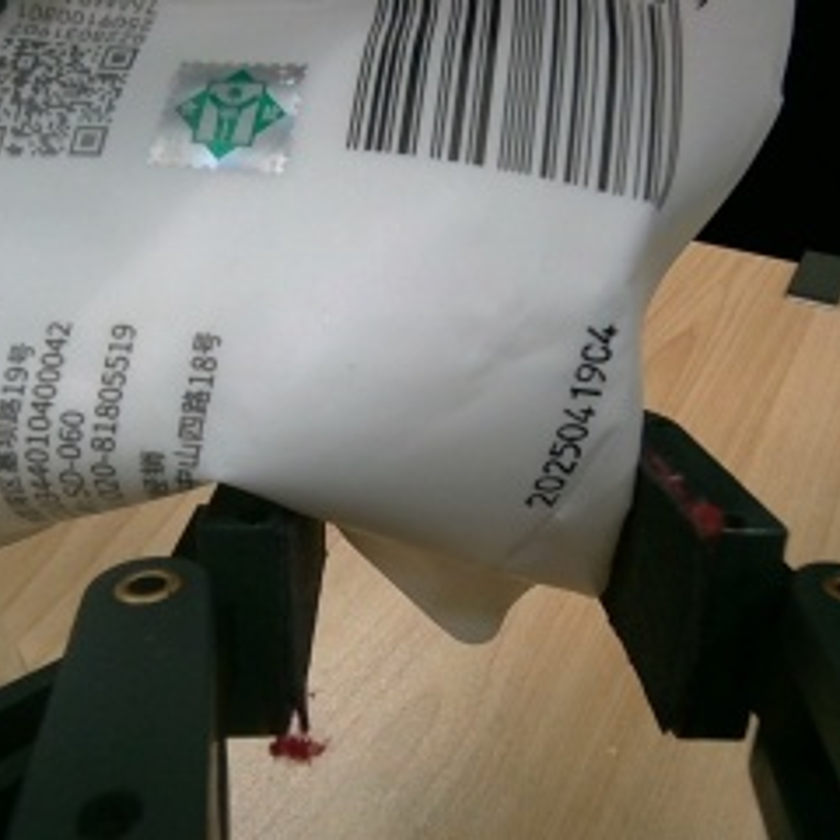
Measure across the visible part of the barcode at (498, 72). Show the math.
True span ≈ 3.0 cm
Edges: (367, 48), (677, 105)
Span in pixels = √((677 − 367)² + (105 − 48)²) = 315 px
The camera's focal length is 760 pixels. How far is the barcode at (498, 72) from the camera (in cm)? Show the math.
Distance from the camera = focal length × true span / span in pixels = 760 × 3.0 / 315 = 7.2 cm
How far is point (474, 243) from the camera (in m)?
0.073
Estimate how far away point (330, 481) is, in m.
0.076
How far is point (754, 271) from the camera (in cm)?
33.7
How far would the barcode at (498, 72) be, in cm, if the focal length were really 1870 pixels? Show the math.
Distance from the camera = focal length × true span / span in pixels = 1870 × 3.0 / 315 = 17.8 cm
